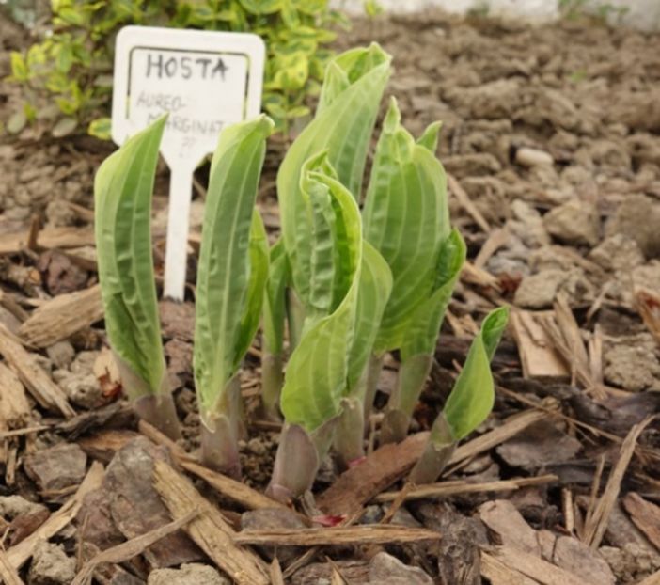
Straight-line distance, the white plastic plant marker at (x=191, y=105) to the small stone at (x=56, y=466): 15.4 centimetres.
The range from the camera to the small stone at (x=56, y=466) is 46.7 centimetres.
The rolled hosta leaf at (x=133, y=273) lies at roughly 44.4 centimetres from the camera.
When the surface at (x=302, y=239) and the white plastic plant marker are compared by camera distance, the farther is the white plastic plant marker.
The range from the camera to the young hosta shoot at (x=228, y=288) is 43.2 centimetres.
Looking through the camera, the surface at (x=243, y=270) is about 43.2 centimetres away.
The Euclidean distance from the rolled hosta leaf at (x=133, y=273) to the young hosta shoot at (x=228, y=288) measures 3.3 centimetres.
The surface at (x=93, y=471) lies at roughly 47.1 centimetres from the camera.
